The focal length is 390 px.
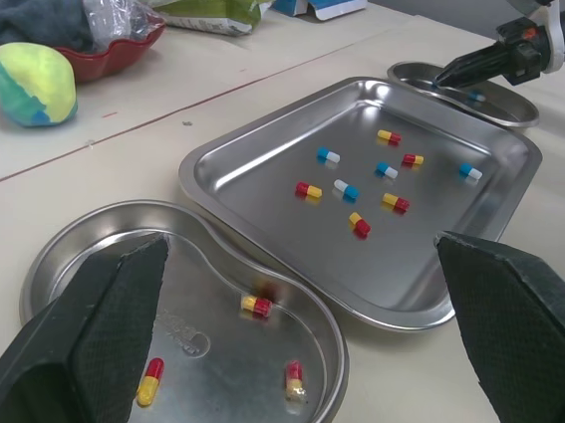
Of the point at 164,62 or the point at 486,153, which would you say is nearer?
the point at 486,153

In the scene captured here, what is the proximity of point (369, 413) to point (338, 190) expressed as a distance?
0.179 meters

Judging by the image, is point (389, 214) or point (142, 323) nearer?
point (142, 323)

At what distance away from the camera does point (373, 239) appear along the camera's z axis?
0.940ft

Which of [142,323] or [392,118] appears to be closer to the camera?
[142,323]

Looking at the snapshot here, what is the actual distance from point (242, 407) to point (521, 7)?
457 mm

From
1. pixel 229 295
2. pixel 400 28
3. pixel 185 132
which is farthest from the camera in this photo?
pixel 400 28

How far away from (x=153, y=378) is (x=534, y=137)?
1.497ft

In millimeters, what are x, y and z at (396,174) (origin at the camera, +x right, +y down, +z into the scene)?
(100, -32, 349)

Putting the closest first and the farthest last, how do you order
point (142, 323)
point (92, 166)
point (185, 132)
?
point (142, 323)
point (92, 166)
point (185, 132)

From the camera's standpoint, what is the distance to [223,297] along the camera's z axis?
9.00 inches

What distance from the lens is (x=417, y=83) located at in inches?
20.42

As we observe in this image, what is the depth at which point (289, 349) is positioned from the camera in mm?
208

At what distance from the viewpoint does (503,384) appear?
7.4cm

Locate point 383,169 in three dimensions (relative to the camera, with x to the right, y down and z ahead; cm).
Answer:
(9.0, -3.7, 35.2)

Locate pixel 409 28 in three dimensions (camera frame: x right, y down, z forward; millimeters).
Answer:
(231, -334, 715)

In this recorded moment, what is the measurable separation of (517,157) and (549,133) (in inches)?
4.70

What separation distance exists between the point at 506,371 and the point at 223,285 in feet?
0.588

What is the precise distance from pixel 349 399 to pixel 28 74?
0.322 m

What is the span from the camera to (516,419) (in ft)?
0.232

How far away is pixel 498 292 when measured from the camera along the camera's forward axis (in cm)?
7.5

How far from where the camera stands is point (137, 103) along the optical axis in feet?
1.273

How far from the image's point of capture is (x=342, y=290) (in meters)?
0.219
